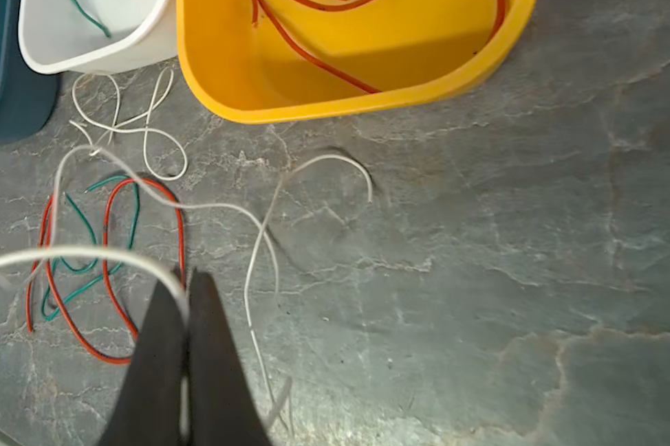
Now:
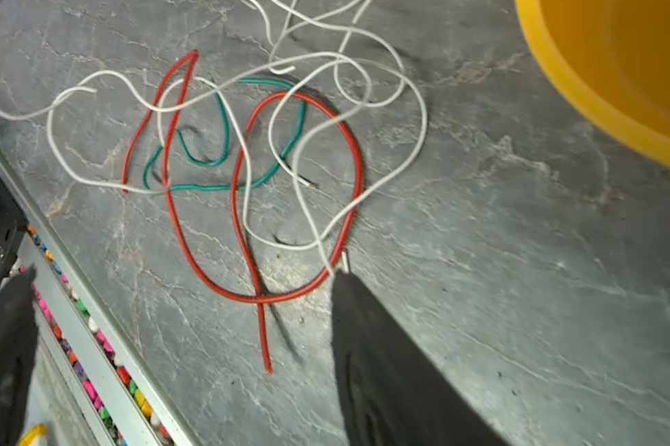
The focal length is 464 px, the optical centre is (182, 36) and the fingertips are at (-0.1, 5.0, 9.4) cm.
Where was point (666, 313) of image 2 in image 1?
[329, 213]
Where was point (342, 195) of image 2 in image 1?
[173, 239]
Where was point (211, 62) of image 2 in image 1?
[72, 187]
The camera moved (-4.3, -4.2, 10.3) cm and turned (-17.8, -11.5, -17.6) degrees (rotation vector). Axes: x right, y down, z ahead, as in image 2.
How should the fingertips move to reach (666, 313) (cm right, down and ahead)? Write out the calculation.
Match in image 1: (329, 213)
Lens distortion: small
Without the rotation = (329, 213) rotated by (17.8, 11.5, 17.6) degrees = (381, 119)
Parallax in x = 381 − 666 = -285 px
Pixels from centre = 381 − 182 = 199 px
Depth = (focal length × move right − pixels from centre × move ahead) / parallax = (464 × (-4.3) − 199 × 10.3) / (-285) = (-1995.2 − 2049.7) / (-285) = -4044.9 / (-285) = 14.2 cm
Right of the camera ≈ 14.9 cm
Down from the camera ≈ 8.0 cm
From the fingertips = (right, down, depth) − fingertips = (14.9, 8.0, 14.2) − (-0.1, 5.0, 9.4) = (15.0, 3.0, 4.8) cm
Would closing now pinch that exact spot? no
